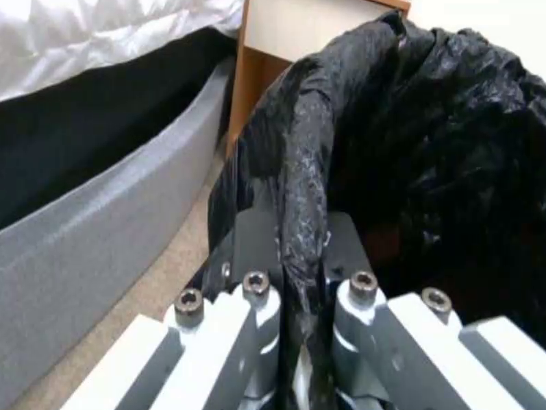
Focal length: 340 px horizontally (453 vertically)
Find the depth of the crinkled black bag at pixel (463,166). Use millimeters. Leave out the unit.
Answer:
203
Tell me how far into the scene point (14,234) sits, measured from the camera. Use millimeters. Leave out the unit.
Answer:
400
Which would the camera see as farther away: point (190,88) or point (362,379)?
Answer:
point (190,88)
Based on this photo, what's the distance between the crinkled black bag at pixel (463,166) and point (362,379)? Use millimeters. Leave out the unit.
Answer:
158
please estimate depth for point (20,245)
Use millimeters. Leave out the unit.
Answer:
398
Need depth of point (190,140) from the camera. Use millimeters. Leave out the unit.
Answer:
712
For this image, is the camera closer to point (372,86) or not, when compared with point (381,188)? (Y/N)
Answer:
Y
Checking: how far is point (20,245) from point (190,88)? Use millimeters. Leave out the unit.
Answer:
477
